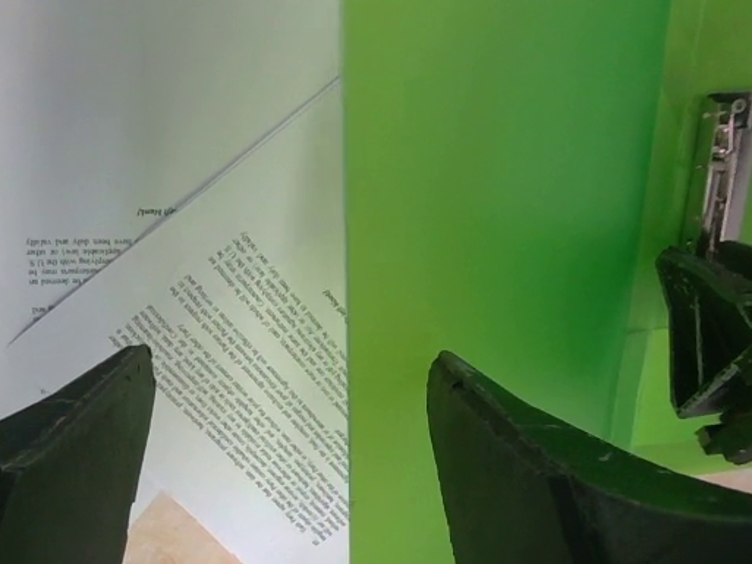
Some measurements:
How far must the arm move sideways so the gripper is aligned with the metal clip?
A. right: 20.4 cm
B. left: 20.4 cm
A
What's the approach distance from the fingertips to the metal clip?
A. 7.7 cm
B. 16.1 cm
B
